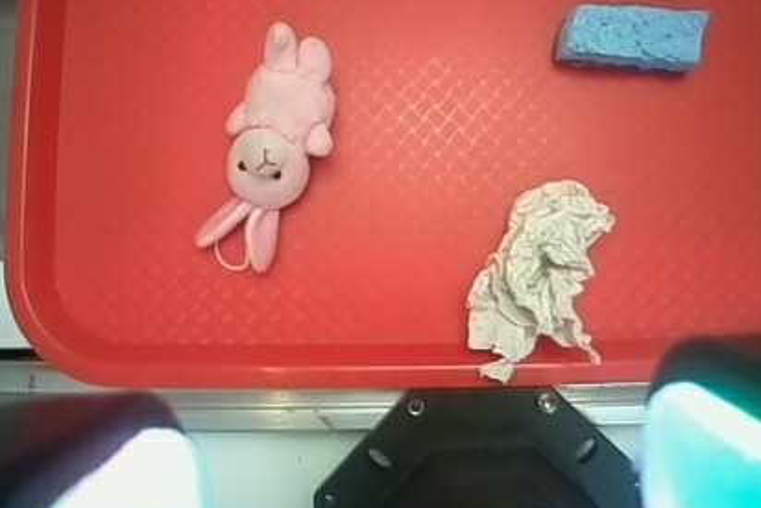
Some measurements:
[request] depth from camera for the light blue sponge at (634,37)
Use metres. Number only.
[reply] 0.284
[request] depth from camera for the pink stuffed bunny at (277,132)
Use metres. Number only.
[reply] 0.279
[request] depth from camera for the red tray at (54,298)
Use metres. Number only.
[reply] 0.288
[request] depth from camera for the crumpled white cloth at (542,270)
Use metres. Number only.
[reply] 0.268
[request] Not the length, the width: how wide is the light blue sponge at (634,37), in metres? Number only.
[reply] 0.029
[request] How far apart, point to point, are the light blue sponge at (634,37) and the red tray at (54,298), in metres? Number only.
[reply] 0.305
